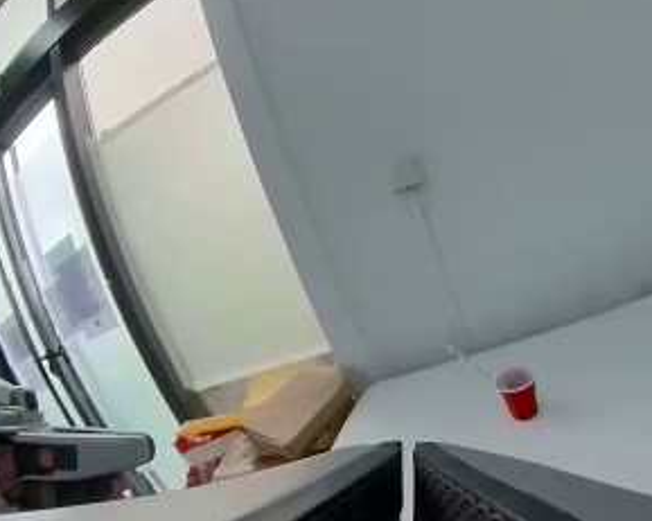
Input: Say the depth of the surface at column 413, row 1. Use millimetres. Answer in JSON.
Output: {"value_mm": 754}
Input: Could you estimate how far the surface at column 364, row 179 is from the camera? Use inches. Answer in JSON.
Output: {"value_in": 34.1}
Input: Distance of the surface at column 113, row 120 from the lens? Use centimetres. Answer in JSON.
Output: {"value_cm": 144.0}
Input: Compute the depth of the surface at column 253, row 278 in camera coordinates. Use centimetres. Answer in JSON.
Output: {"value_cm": 135.7}
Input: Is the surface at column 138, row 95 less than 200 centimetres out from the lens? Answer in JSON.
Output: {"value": true}
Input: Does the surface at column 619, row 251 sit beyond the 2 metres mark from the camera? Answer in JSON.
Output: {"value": false}
